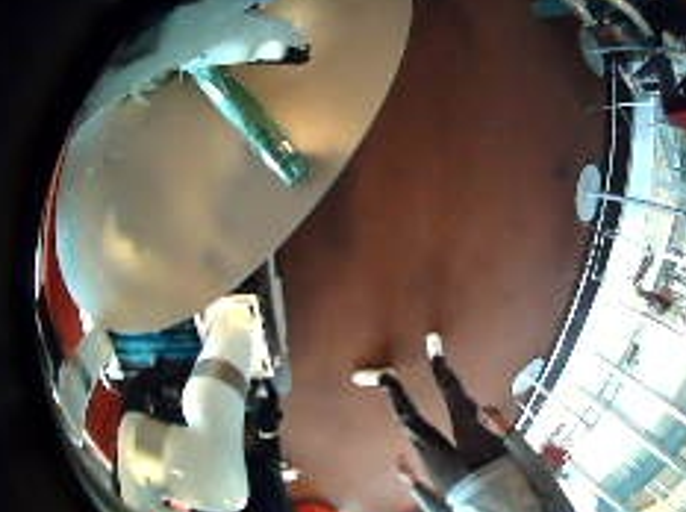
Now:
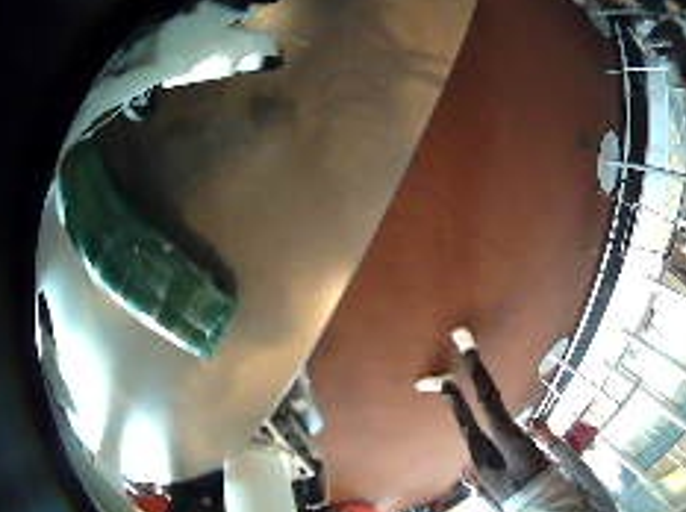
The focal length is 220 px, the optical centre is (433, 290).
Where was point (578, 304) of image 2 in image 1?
[554, 326]
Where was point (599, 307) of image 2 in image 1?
[574, 329]
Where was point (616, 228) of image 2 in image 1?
[594, 255]
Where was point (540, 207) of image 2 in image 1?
[514, 229]
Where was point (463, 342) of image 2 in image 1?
[433, 348]
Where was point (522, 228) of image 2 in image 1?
[495, 245]
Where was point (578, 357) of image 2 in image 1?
[552, 380]
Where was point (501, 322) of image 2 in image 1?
[475, 336]
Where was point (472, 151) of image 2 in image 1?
[452, 174]
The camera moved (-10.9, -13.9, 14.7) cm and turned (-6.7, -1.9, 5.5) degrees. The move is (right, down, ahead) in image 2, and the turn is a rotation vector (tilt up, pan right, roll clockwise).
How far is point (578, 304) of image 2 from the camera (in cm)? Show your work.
Same point in image 1: (554, 326)
Lens distortion: too large to triangulate
Depth ≈ 229.3 cm
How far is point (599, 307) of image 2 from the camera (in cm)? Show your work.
Same point in image 1: (574, 329)
Lens distortion: too large to triangulate
Depth ≈ 222.2 cm
